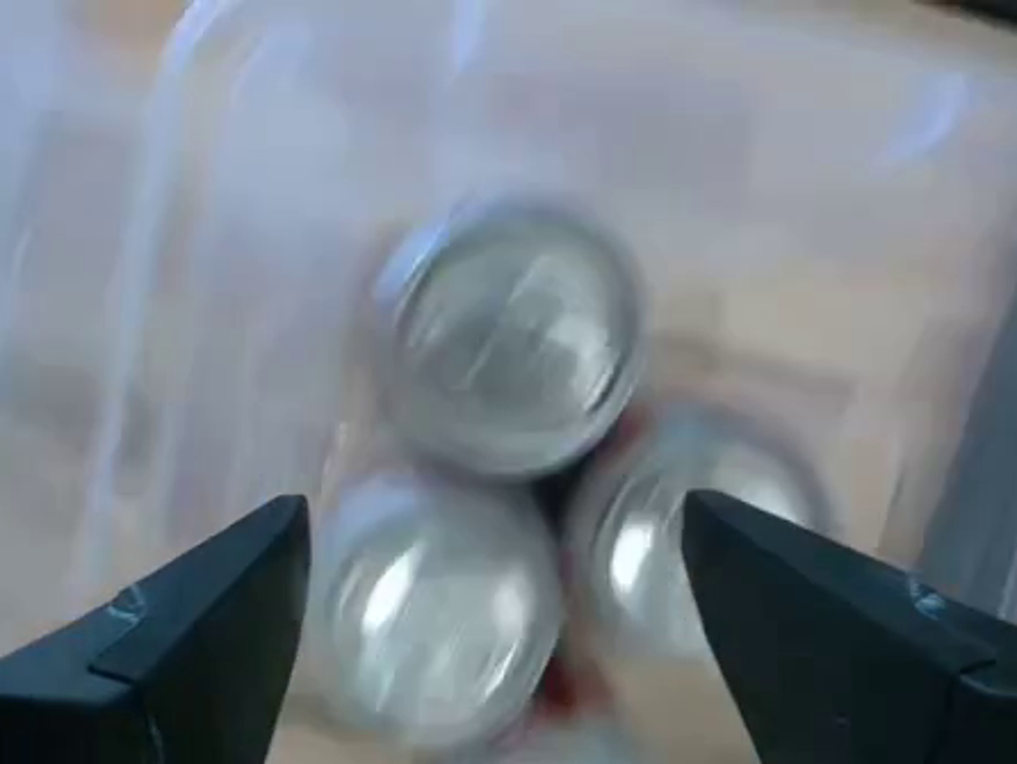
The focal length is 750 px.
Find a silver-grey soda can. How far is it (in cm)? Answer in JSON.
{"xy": [507, 288], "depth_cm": 15.7}
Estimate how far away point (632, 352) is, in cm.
16.1
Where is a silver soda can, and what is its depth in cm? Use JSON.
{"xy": [680, 448], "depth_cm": 16.5}
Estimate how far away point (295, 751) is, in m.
0.30
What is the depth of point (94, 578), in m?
0.29
